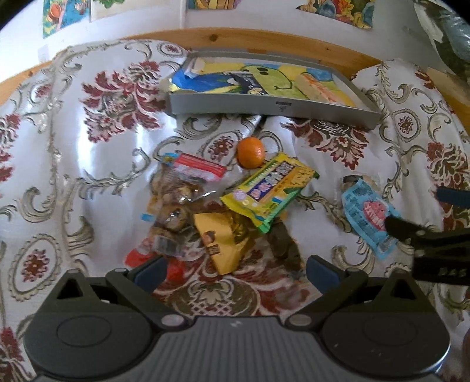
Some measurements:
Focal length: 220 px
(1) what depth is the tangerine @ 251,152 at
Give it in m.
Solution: 0.240 m, roughly.
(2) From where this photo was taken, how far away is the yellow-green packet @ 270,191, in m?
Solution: 0.220 m, roughly.
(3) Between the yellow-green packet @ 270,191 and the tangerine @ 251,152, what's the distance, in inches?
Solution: roughly 2.1 in
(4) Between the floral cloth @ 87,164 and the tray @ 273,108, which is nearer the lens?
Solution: The floral cloth.
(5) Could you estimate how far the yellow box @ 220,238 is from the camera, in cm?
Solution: Looks like 19.7 cm.
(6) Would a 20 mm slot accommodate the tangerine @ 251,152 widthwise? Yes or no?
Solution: no
